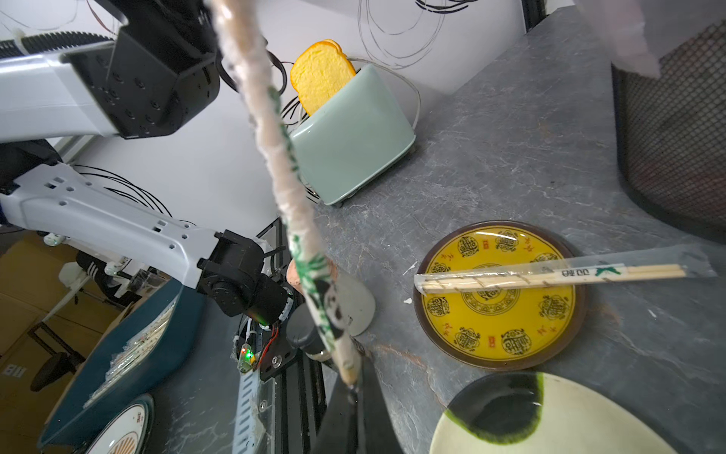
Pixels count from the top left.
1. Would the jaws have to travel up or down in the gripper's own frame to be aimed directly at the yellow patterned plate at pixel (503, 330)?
Down.
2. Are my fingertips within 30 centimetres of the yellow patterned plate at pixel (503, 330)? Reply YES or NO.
YES.
